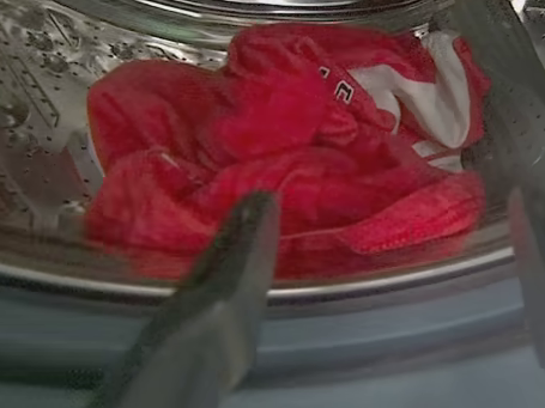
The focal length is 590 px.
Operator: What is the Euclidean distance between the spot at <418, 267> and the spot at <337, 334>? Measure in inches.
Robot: 1.5 in.
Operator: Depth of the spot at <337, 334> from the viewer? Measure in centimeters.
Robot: 19.3 cm.
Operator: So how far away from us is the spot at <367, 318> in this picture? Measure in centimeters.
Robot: 19.6 cm.
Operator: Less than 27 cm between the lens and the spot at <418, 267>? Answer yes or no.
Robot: Yes.
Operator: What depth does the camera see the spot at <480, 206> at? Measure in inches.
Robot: 8.4 in.
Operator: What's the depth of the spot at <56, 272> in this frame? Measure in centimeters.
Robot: 17.9 cm.
